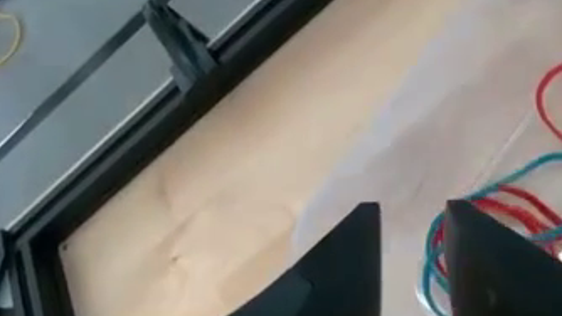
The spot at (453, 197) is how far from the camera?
About 0.229 m.
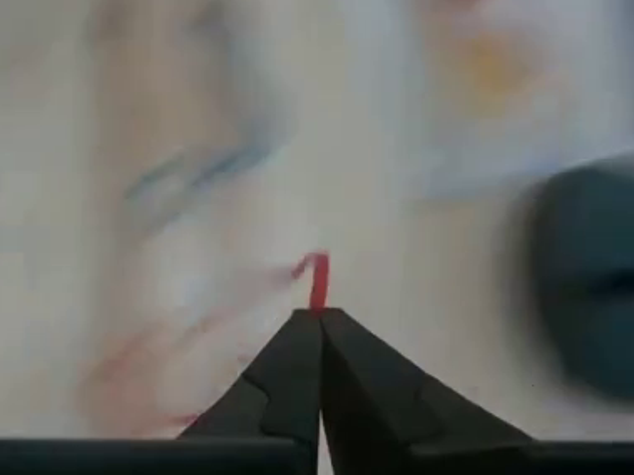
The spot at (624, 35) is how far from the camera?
About 0.424 m.
